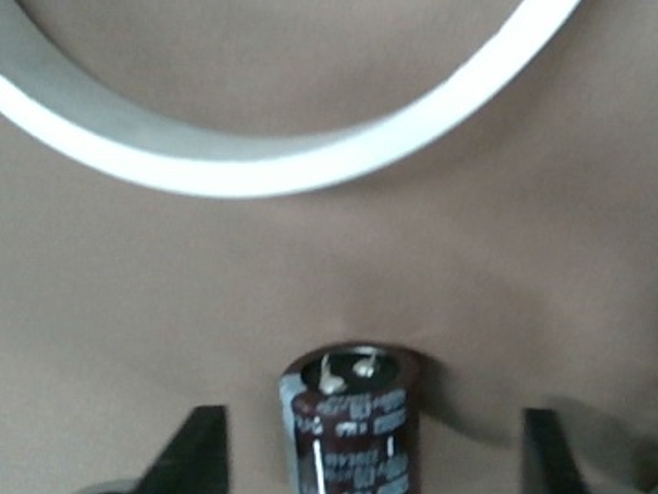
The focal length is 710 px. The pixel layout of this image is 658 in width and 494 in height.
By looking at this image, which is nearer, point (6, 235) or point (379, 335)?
point (379, 335)

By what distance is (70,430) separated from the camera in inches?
8.23

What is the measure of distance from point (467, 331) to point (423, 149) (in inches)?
1.67

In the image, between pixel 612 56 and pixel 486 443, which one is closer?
pixel 612 56

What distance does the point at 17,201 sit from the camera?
0.190 metres

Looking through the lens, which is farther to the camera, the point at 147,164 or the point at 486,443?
the point at 486,443

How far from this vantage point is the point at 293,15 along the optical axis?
15.0 cm

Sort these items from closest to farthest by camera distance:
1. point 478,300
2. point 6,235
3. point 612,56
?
point 612,56, point 478,300, point 6,235

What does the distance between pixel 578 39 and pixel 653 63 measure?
15 mm

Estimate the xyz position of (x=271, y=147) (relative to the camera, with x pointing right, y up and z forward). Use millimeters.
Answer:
(-12, 21, 152)

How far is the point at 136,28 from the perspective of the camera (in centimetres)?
16.3

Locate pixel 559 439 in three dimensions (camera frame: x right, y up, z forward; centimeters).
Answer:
(4.6, -3.8, 14.0)

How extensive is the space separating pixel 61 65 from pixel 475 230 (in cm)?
10.2

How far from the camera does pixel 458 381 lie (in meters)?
0.165

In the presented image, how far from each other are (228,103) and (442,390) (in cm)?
8.2

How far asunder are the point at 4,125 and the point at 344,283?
0.306ft

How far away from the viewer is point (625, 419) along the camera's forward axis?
0.154 meters

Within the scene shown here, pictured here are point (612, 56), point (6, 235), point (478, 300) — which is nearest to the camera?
point (612, 56)

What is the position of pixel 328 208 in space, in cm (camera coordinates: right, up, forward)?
(0.0, 0.9, 16.2)

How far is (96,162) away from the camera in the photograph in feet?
0.495

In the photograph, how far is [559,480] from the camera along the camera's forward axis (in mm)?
124

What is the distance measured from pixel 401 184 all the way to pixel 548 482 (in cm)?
6.6

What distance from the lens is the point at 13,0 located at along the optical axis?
0.172 metres
